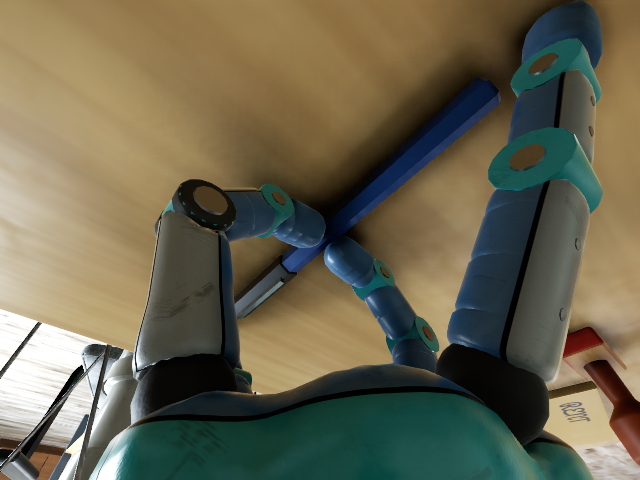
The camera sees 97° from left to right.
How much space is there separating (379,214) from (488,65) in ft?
0.191

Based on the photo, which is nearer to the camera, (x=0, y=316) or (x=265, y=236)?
(x=265, y=236)

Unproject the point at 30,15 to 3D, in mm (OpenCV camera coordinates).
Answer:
(-76, -59, 75)

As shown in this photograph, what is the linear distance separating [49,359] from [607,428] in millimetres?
2404

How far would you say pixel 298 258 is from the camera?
12.0 cm

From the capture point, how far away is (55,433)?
2.523m

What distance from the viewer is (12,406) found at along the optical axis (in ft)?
6.976

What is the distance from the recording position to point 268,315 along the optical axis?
0.161m

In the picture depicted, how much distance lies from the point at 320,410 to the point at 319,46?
8.8cm

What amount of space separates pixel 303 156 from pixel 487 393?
84 millimetres

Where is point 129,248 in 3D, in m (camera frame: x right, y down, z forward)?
(-0.085, 0.004, 0.127)

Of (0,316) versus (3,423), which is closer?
(0,316)

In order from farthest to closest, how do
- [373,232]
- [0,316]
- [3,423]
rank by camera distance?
[3,423]
[0,316]
[373,232]

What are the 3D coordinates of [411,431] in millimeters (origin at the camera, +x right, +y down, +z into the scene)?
(9, 19, 28)

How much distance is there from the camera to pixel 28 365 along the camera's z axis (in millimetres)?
1726

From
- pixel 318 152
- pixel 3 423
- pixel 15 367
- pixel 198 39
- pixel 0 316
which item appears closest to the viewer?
pixel 198 39

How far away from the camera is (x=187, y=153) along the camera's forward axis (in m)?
0.099

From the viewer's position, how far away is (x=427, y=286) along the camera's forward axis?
0.146m

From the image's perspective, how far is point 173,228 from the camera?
0.200ft

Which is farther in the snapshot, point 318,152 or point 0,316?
point 0,316

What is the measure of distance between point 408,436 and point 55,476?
3099 millimetres

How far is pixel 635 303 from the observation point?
15.7 centimetres
